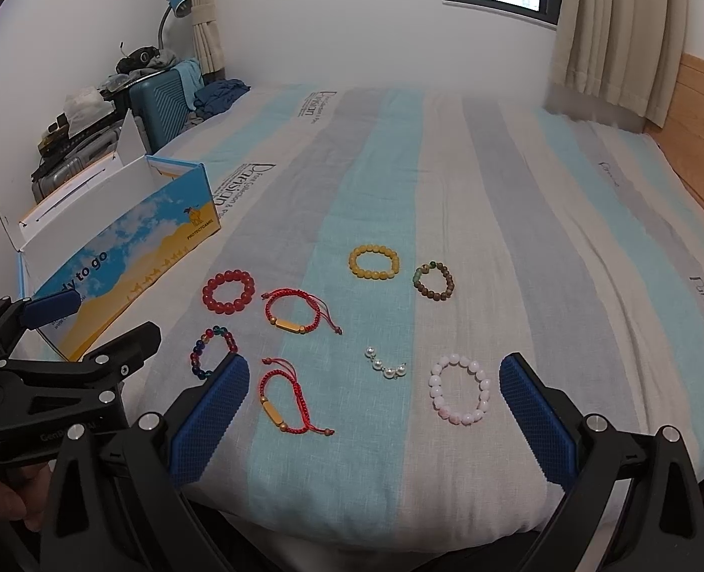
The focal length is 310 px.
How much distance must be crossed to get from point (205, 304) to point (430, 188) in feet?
1.490

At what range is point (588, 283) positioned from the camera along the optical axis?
0.367 m

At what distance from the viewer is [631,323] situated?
1.003 ft

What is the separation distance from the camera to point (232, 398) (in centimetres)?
10.0

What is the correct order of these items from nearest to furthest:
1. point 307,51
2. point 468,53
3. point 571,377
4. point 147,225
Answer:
point 571,377, point 147,225, point 468,53, point 307,51

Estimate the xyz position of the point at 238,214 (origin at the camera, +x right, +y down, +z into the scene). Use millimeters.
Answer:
(-202, -124, 511)

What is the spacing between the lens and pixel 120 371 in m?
0.111

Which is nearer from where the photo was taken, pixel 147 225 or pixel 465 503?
pixel 465 503

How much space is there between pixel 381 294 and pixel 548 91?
1.259m

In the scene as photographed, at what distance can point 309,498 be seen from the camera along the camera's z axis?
0.731ft

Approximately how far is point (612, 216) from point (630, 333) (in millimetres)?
374

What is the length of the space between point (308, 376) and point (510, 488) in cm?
22.9

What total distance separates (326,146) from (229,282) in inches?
19.74

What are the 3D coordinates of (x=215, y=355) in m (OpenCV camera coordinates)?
(-0.156, 0.079, 0.320)

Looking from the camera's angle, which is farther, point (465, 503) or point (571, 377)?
point (571, 377)

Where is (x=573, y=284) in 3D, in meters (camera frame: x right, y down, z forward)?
(0.323, 0.001, 0.369)

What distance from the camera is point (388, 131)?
0.792 m

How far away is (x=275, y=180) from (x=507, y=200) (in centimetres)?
47.6

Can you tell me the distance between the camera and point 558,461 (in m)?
0.059

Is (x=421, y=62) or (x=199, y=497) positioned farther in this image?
(x=421, y=62)

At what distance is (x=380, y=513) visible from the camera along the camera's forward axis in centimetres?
21.2

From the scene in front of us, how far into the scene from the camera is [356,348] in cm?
32.7

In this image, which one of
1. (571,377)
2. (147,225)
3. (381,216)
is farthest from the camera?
(381,216)
